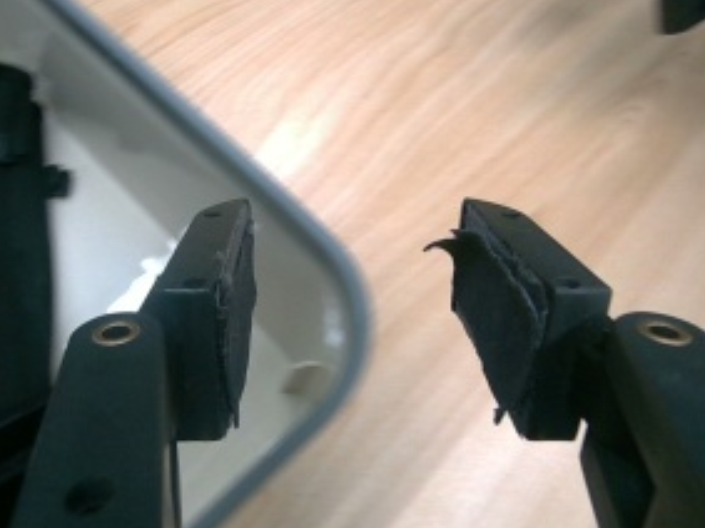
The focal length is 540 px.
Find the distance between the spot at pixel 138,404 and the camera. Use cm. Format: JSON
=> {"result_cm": 6.0}
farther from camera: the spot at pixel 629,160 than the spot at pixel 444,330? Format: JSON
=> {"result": true}
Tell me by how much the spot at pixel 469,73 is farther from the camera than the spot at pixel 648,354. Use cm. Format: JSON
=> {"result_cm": 26.0}
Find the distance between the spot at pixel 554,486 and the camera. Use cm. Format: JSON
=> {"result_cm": 23.3}
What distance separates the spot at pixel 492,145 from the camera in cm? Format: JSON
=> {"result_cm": 30.9}
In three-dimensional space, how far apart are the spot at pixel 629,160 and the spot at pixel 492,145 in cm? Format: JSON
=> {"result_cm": 8.5}
